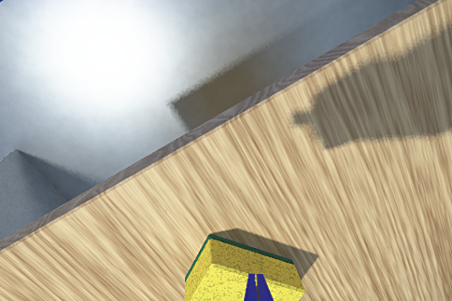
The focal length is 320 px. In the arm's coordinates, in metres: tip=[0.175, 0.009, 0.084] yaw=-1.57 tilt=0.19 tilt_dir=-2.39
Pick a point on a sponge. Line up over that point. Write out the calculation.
Sponge: at (228, 279)
Where the gripper would land: (227, 169)
Offset right in the picture ≈ -0.004 m
Offset up in the picture ≈ -0.076 m
Picture right, in the arm's axes = (cos(yaw), sin(yaw)) = (cos(-1.57), sin(-1.57)) = (0.001, -1.000)
Picture up, in the arm's axes = (-sin(yaw), cos(yaw)) = (1.000, 0.001)
Move = offset right · picture right + offset up · picture up = -0.004 · (0.001, -1.000) + (-0.076) · (1.000, 0.001) = (-0.076, 0.004) m
Target = tip + move = (0.175, 0.009) + (-0.076, 0.004) = (0.099, 0.013) m
Distance to move = √((-0.076)² + 0.004²) = 0.076 m
Already lined up (within 0.02 m)? 0.076 ≥ 0.02, so no
